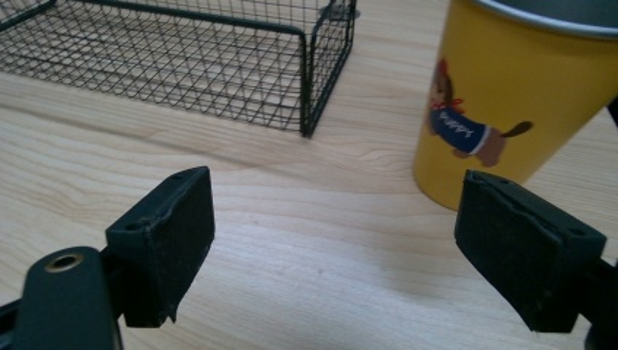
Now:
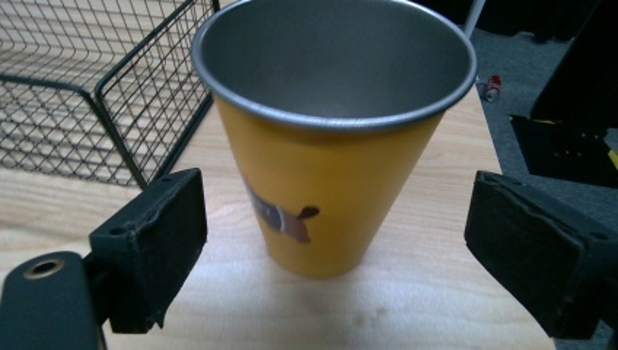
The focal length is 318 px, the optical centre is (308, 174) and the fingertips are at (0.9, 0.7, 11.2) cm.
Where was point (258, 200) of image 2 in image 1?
[464, 123]
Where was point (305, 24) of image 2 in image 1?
out of view
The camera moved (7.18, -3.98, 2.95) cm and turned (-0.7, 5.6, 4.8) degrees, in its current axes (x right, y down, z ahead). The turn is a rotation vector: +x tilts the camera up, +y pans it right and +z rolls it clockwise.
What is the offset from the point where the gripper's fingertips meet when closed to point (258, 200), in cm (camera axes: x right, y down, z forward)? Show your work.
In image 1: (464, 123)
Lens distortion: small
With the camera's turn undone = (464, 123) rotated by (0.7, -5.6, -4.8) degrees = (423, 110)
Shift in x = 423 − 258 = 165 px
Pixels from centre = 423 − 308 = 115 px
Depth = (focal length × move right − pixels from centre × move ahead) / shift = (318 × 7.18 − 115 × 2.95) / 165 = (2283.24 − 339.25) / 165 = 1943.99 / 165 = 11.8 cm
Right of the camera = (x − centre x) × depth / focal length = (258 − 308) × 11.8 / 318 = -1.9 cm
Down from the camera = (y − centre y) × depth / focal length = (200 − 174) × 11.8 / 318 = 1.0 cm
From the fingertips = (right, down, depth) − fingertips = (-1.9, 1.0, 11.8) − (0.9, 0.7, 11.2) = (-2.8, 0.3, 0.6) cm
Would the fingertips close on that exact spot? maybe
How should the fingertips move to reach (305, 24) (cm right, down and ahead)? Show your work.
In image 1: out of view, so can't triangulate
Depth by eye ≈ 12.9 cm
Right of the camera = (x − centre x) × depth / focal length = (305 − 308) × 12.9 / 318 = -0.1 cm
Down from the camera = (y − centre y) × depth / focal length = (24 − 174) × 12.9 / 318 = -6.1 cm
From the fingertips = (right, down, depth) − fingertips = (-0.1, -6.1, 12.9) − (0.9, 0.7, 11.2) = (-1.0, -6.8, 1.7) cm
Would the fingertips close on that exact spot? no
